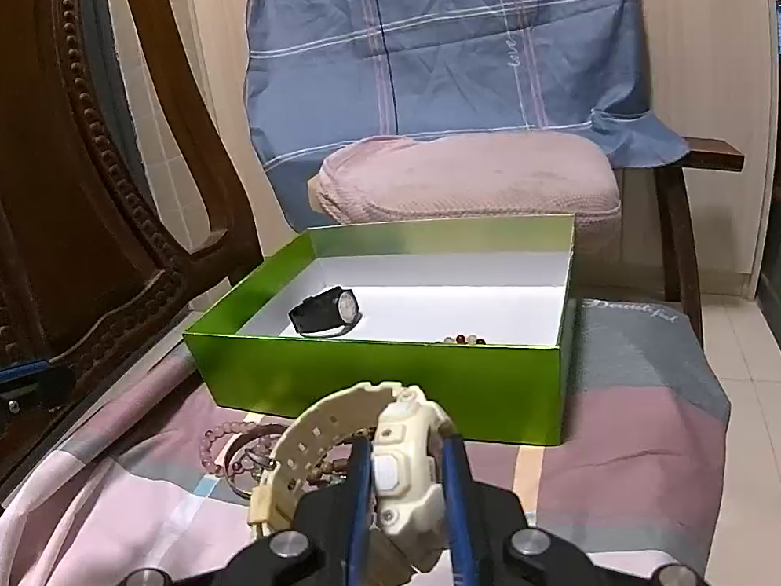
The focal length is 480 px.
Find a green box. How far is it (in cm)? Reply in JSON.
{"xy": [456, 273], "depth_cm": 46.5}
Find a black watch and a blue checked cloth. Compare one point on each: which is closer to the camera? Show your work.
Black watch: pixel (333, 309), depth ~ 43.1 cm
Blue checked cloth: pixel (425, 3), depth ~ 92.6 cm
Comparison: 43.1 < 92.6
Closer: black watch
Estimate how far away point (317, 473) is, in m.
0.137
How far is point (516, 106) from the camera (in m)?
0.985
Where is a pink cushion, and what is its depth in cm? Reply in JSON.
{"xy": [512, 170], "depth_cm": 54.2}
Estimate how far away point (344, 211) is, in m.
0.571
